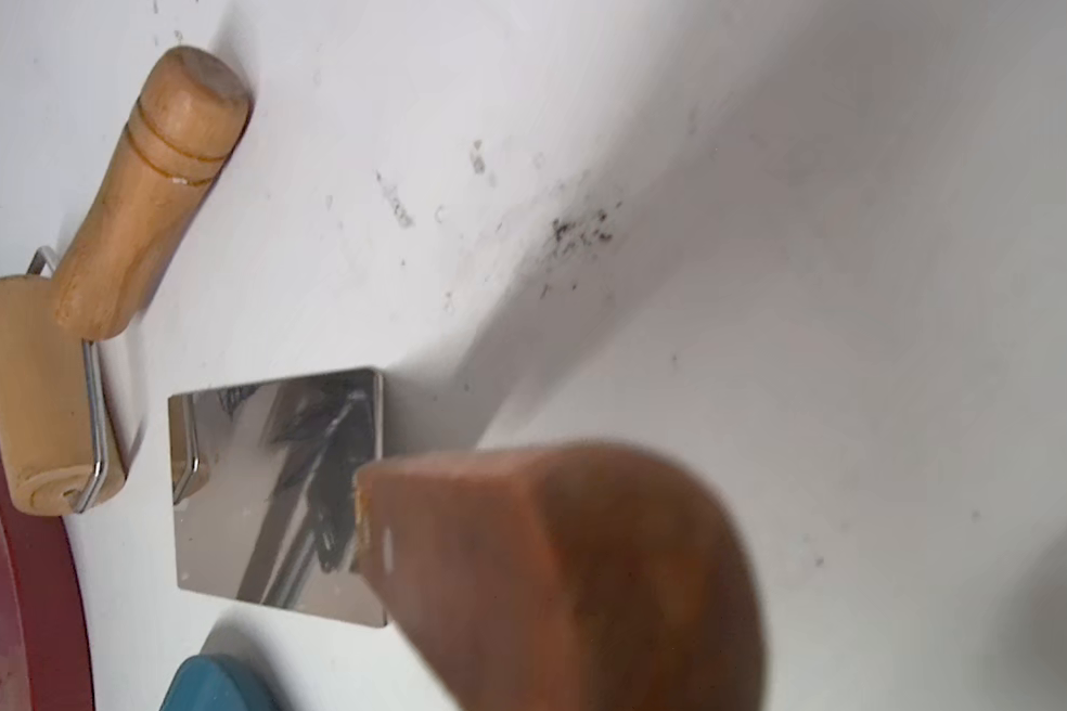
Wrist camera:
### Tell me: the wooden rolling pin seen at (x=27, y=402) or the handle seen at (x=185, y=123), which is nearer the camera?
The handle

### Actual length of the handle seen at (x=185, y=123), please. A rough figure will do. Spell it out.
Twelve centimetres

